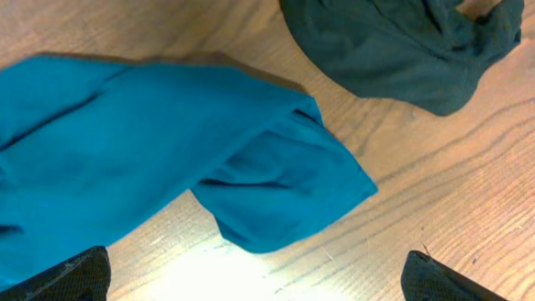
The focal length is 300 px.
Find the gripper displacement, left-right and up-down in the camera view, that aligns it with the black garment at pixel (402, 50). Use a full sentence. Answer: Lining up the fingers on the black garment at pixel (402, 50) means moving them 154mm right and 51mm up.
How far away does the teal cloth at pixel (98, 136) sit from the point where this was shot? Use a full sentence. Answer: Along the camera's viewing axis, the teal cloth at pixel (98, 136) is 277mm out.
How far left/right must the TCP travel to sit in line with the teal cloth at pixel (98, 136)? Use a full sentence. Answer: The sideways correction needed to align the end effector with the teal cloth at pixel (98, 136) is 148mm left.
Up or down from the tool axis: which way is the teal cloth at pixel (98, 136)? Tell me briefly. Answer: The gripper should go down.
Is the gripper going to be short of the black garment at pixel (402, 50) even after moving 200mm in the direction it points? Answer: Yes.
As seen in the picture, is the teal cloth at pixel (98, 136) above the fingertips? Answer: Yes.
